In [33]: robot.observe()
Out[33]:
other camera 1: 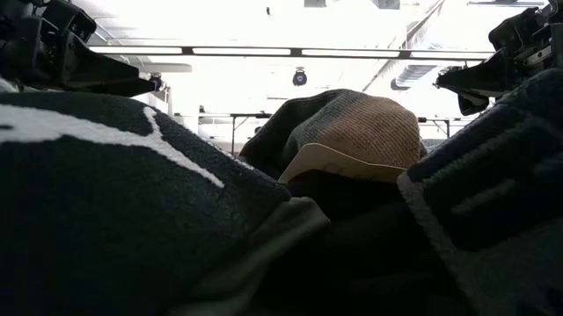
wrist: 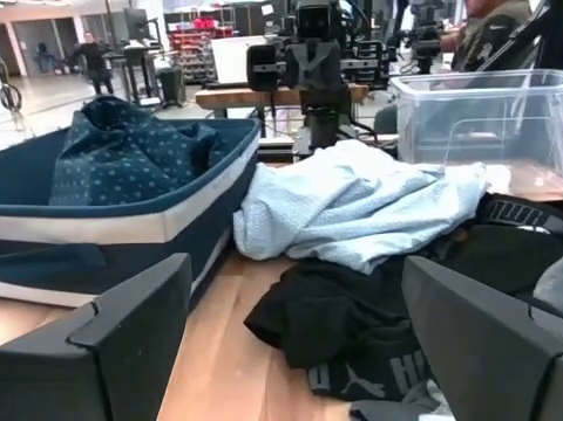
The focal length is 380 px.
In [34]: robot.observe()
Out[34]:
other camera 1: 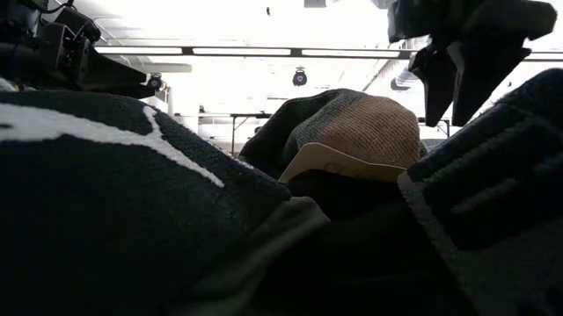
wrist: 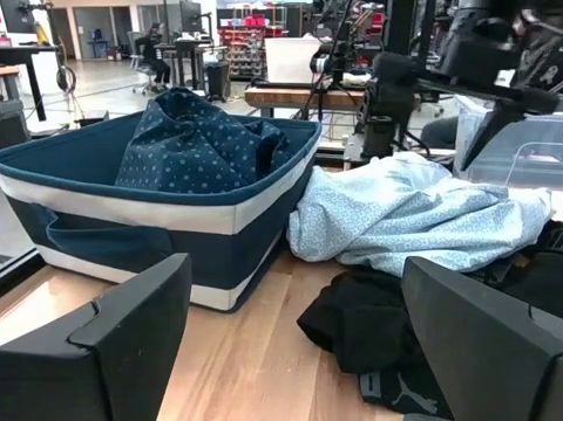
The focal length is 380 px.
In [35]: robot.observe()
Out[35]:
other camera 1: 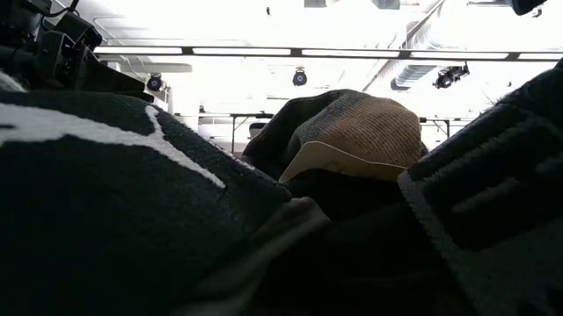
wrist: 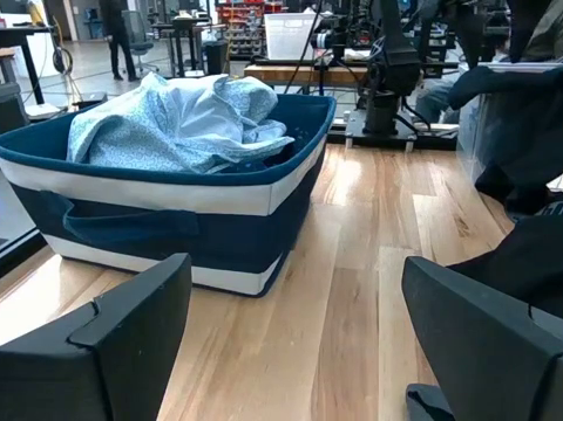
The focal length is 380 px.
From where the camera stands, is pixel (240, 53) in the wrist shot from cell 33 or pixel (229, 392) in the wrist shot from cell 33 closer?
pixel (229, 392) in the wrist shot from cell 33
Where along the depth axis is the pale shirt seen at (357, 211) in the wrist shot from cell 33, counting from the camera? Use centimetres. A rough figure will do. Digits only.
41
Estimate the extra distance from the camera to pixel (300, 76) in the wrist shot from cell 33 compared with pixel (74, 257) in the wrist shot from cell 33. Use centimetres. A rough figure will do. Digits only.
18
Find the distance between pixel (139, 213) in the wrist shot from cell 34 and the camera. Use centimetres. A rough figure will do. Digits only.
29
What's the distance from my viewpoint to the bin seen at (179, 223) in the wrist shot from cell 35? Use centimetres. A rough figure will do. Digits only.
29
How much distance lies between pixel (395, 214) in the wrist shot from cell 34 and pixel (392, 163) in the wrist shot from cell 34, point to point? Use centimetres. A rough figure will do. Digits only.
12
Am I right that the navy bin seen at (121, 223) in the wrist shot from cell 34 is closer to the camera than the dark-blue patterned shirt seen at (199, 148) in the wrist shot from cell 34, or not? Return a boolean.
True
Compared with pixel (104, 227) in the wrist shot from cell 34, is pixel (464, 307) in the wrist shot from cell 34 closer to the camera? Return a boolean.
True
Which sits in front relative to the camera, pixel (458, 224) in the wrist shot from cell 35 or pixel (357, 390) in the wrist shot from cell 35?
pixel (357, 390) in the wrist shot from cell 35
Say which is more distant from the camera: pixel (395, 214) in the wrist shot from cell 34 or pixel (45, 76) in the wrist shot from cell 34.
pixel (45, 76) in the wrist shot from cell 34
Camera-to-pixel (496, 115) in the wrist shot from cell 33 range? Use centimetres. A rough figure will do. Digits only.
55
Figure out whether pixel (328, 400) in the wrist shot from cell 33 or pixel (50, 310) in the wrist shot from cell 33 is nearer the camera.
pixel (328, 400) in the wrist shot from cell 33
